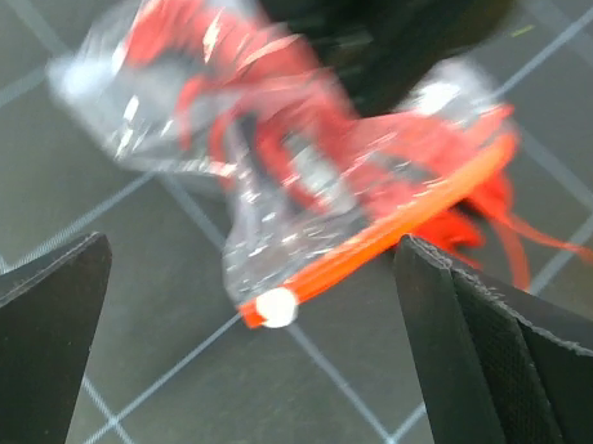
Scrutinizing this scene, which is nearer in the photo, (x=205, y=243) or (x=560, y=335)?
(x=560, y=335)

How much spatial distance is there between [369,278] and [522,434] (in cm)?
23.7

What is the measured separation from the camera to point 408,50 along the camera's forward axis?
11.9 centimetres

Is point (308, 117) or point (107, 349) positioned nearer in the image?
point (107, 349)

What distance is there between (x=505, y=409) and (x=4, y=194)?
0.996 feet

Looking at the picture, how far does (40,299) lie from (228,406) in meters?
0.203

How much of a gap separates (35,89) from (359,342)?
26.6cm

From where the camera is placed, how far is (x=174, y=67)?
331mm

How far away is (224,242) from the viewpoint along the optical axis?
0.312m

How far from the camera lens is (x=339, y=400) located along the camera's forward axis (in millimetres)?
296

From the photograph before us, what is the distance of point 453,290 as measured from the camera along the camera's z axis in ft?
0.363

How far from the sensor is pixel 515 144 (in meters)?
0.369

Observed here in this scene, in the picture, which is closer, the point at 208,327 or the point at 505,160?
the point at 208,327

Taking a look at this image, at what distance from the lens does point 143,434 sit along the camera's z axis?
273 millimetres

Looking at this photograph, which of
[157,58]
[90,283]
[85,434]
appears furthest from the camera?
[157,58]

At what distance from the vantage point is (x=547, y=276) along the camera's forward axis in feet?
1.120

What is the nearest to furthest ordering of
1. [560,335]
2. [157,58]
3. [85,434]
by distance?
[560,335], [85,434], [157,58]

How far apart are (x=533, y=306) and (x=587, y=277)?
29.0 cm

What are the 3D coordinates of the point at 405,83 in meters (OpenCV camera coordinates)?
(0.027, -0.035, 0.127)

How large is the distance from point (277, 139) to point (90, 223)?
12.6 centimetres

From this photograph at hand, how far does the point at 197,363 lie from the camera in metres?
0.289

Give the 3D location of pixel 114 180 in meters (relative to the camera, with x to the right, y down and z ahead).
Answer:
(-0.116, -0.026, 0.312)

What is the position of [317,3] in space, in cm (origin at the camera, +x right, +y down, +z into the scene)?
(0.5, -5.3, 11.8)
